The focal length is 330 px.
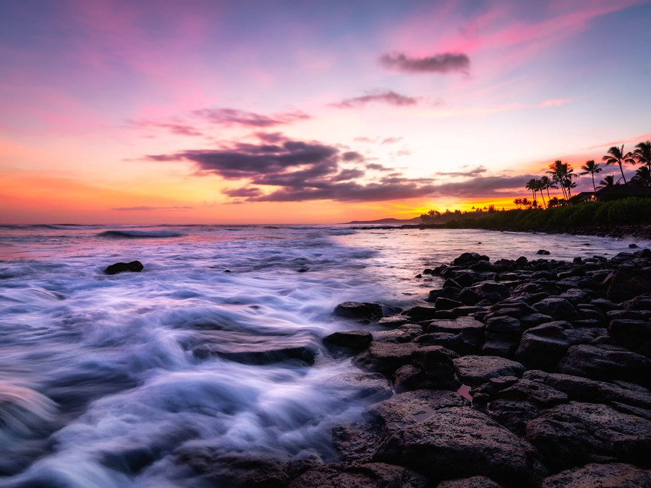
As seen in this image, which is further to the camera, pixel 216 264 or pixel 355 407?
pixel 216 264

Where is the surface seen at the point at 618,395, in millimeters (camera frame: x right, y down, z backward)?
(2291, 1183, -2498)

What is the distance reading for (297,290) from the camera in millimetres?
8712

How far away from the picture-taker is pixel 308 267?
13402 millimetres

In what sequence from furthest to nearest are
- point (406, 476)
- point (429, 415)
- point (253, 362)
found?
point (253, 362) > point (429, 415) > point (406, 476)

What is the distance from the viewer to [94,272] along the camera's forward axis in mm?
10408

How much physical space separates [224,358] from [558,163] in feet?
261

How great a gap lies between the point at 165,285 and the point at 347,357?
6287 millimetres

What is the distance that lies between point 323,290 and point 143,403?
19.2 feet

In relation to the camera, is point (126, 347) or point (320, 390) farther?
point (126, 347)

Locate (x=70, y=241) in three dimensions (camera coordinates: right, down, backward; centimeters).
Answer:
(-1709, -16, -2321)

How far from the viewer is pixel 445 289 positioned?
7112 millimetres

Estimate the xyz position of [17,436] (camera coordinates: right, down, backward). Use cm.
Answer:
(-247, 156, -279)

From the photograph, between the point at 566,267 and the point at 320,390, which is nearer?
the point at 320,390

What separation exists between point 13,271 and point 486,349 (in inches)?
479

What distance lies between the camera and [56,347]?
484cm

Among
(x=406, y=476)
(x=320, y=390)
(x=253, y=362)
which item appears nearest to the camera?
(x=406, y=476)

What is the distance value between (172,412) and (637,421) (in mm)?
3659

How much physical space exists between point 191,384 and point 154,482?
130 centimetres

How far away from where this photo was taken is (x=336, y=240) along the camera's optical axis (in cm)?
3195

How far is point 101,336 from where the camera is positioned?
5.28 meters

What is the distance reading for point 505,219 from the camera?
51.7m

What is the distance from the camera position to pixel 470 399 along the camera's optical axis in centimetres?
289
